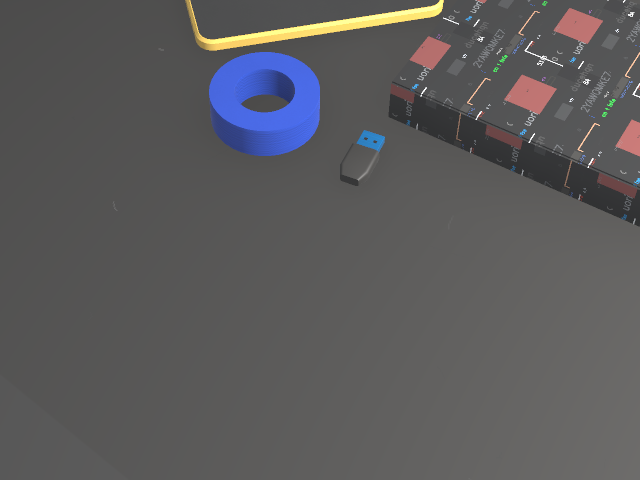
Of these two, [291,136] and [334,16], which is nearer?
[291,136]

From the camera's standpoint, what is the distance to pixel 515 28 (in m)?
0.675

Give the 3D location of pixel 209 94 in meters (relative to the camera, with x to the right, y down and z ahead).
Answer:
(-0.058, -0.076, 0.650)

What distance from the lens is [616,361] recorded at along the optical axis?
574 mm

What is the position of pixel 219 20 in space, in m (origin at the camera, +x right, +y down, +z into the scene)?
(-0.057, -0.124, 0.701)

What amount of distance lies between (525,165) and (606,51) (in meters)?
0.084

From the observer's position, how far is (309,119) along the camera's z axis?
64.5 centimetres

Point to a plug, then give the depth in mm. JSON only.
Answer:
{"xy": [361, 158], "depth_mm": 639}

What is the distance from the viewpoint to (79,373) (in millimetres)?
565

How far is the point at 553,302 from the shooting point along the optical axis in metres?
0.594

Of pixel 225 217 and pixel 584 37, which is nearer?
pixel 225 217

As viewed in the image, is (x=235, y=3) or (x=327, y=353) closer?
(x=327, y=353)

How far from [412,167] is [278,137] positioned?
7.1cm

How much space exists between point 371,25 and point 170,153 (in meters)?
0.146

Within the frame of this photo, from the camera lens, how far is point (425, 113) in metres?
0.651

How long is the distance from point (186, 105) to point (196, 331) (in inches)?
5.80

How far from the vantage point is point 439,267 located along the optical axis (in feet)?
1.989

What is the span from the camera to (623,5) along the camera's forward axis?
2.259ft
